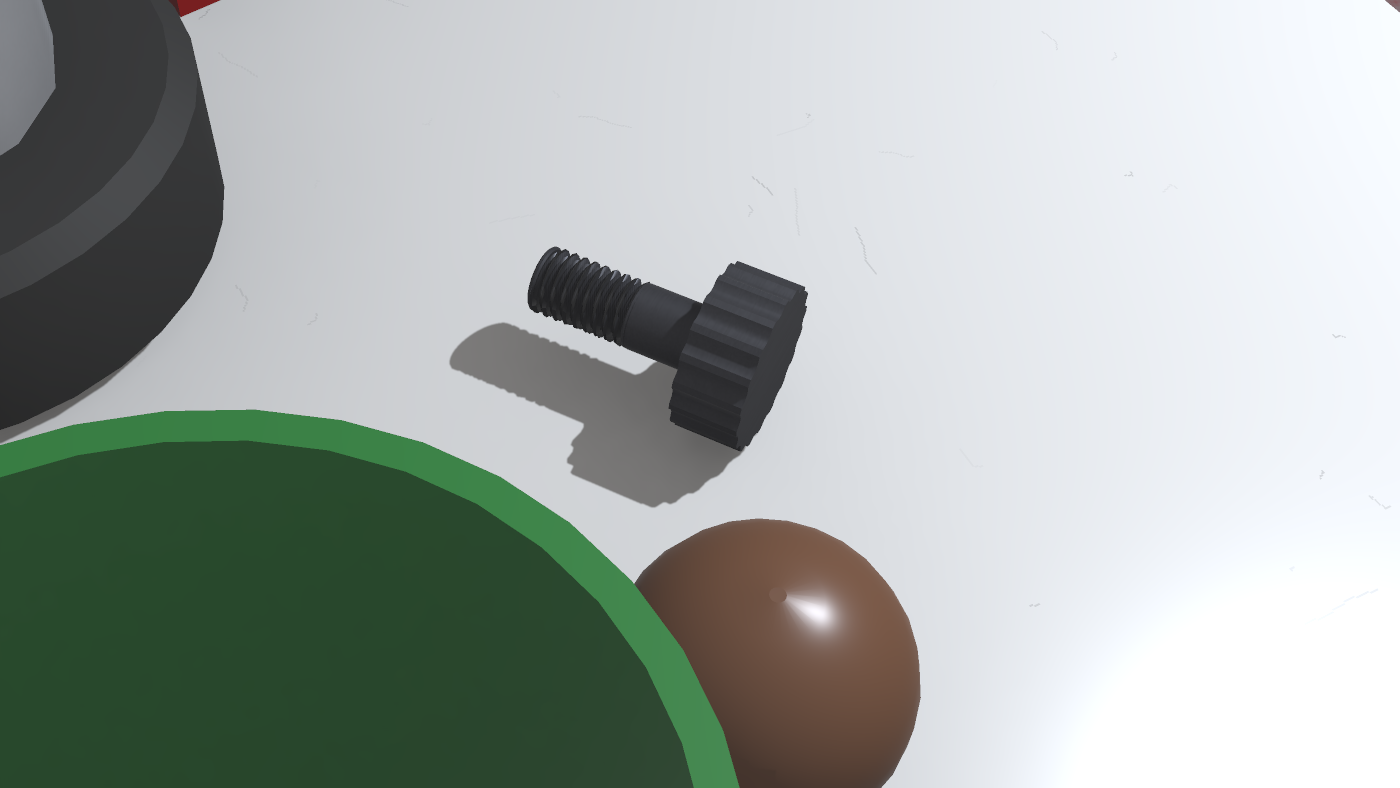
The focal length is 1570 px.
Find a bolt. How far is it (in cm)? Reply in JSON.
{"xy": [689, 336], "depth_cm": 24.5}
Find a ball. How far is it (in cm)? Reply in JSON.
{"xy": [792, 651], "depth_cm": 19.2}
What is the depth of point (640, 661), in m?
0.111
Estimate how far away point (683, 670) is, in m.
0.110
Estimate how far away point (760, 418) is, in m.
0.262
